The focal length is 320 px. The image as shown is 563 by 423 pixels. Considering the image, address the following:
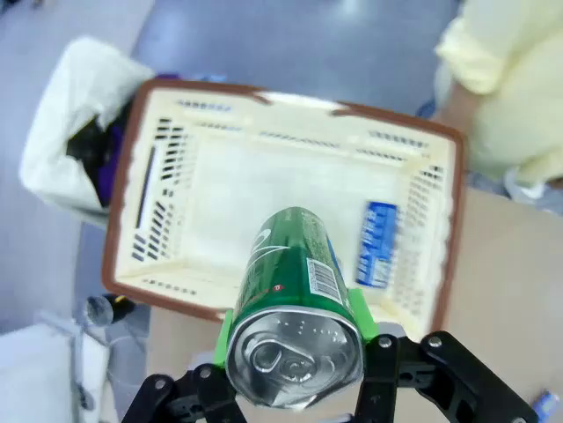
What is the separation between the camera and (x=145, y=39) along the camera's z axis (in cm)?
149.1

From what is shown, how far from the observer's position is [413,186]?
0.466 m

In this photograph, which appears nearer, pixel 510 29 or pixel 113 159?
pixel 510 29

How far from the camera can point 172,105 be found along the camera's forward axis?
391 mm

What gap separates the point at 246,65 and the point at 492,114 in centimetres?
124.5

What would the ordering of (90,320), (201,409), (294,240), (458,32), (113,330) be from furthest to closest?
1. (113,330)
2. (90,320)
3. (458,32)
4. (294,240)
5. (201,409)

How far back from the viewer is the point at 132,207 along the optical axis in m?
0.350

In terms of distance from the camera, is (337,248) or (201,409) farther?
(337,248)

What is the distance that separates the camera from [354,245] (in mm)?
515

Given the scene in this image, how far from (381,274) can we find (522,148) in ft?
1.247

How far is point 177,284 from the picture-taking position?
0.399 m

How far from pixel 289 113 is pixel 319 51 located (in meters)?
1.275

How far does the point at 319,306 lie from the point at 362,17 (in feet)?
5.776

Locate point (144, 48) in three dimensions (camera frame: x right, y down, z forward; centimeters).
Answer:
(-76.3, -93.4, 148.7)

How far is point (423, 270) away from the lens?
0.367m

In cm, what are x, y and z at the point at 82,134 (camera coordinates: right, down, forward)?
(-57.7, -23.7, 77.5)

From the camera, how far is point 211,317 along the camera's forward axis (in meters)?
0.318

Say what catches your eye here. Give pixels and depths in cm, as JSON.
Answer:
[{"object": "blurred blue can", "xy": [376, 245], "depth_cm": 46.8}]
